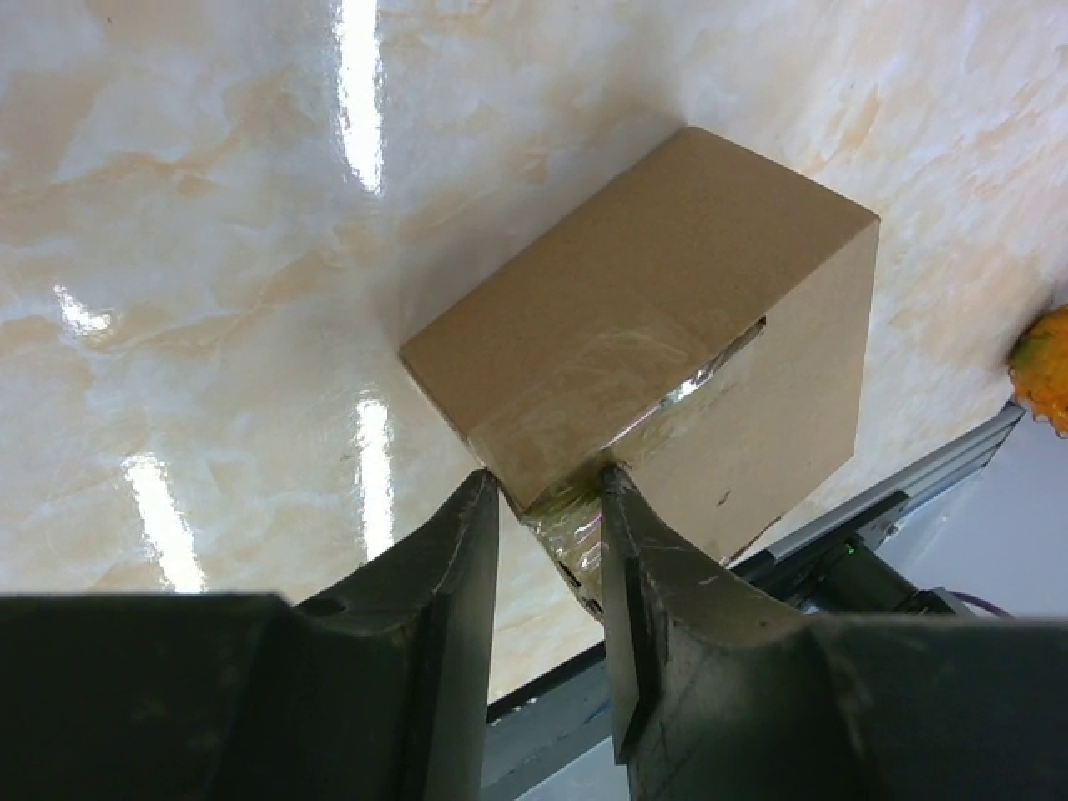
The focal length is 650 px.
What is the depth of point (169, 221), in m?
0.12
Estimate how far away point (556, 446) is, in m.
0.14
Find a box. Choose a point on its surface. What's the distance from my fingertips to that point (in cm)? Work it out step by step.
Where the fingertips would meet: pixel (546, 485), depth ≈ 14.9 cm
Box: pixel (676, 334), depth ≈ 14.2 cm
Ahead = object depth - fingertip depth = 14.2 - 14.9 = -0.7 cm
Right of the fingertips ≈ 2.8 cm
Down from the fingertips ≈ -3.4 cm
Distance = sqrt(ahead^2 + right^2 + down^2) = sqrt((-0.7)^2 + 2.8^2 + (-3.4)^2) = 4.5 cm
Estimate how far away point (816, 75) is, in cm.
19.5
